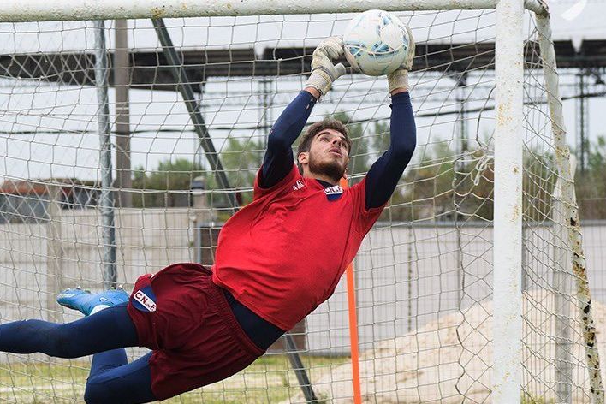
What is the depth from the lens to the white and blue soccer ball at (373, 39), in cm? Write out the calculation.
Edge pixels: (342, 42), (412, 42)
Real size across the line of sight ≈ 31.5 cm
Apparent size = 412 - 342 = 70 px
Focal length ≈ 1890 px
Distance = focal length · real size / apparent size = 1890 · 31.5 / 70 = 850.5 cm
